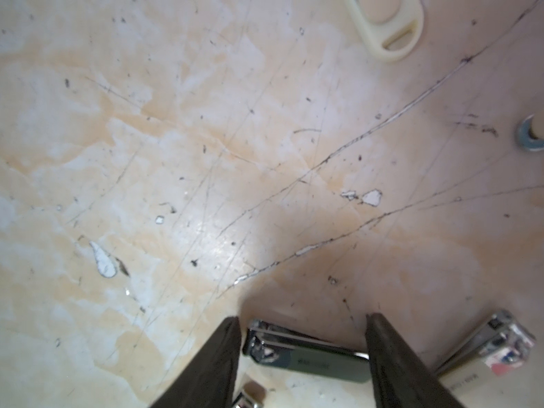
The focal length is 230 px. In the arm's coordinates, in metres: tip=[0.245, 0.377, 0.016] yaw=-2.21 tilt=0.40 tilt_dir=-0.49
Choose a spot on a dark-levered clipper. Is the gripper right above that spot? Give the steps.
Dark-levered clipper: pixel (308, 353)
Where the gripper would land: (300, 335)
Gap right in the picture ≈ 0.003 m
Gap up in the picture ≈ -0.006 m
Picture right, in the arm's axes = (cos(yaw), sin(yaw)) = (cos(-2.21), sin(-2.21)) = (-0.597, -0.803)
Picture up, in the arm's axes = (-sin(yaw), cos(yaw)) = (0.803, -0.597)
Move = gap right · picture right + gap up · picture up = 0.003 · (-0.597, -0.803) + (-0.006) · (0.803, -0.597) = (-0.007, 0.001) m
Goal = tip + move = (0.245, 0.377) + (-0.007, 0.001) = (0.238, 0.378) m
Length of the move = √((-0.007)² + 0.001²) = 0.007 m
Lined up (within 0.02 m)? 0.007 < 0.02, so yes
